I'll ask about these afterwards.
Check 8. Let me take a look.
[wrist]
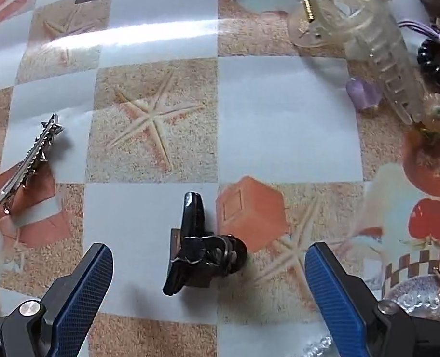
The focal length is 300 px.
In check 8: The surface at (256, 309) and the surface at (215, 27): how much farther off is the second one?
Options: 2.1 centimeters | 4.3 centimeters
2.1 centimeters
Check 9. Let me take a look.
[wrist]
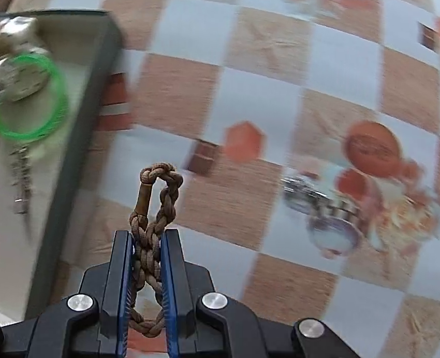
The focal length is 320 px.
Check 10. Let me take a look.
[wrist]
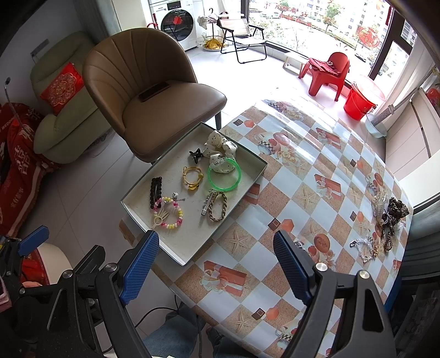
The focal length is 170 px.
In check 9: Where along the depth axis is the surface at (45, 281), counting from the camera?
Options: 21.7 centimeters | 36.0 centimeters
21.7 centimeters
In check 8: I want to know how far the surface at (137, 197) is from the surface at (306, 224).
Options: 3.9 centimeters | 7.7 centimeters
7.7 centimeters
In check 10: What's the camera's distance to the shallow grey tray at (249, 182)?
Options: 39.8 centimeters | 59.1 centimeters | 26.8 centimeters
39.8 centimeters
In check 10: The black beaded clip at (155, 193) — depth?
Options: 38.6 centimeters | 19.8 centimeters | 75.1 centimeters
38.6 centimeters
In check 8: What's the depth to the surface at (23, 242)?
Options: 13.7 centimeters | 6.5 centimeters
13.7 centimeters
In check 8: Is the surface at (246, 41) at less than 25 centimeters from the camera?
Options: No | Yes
Yes
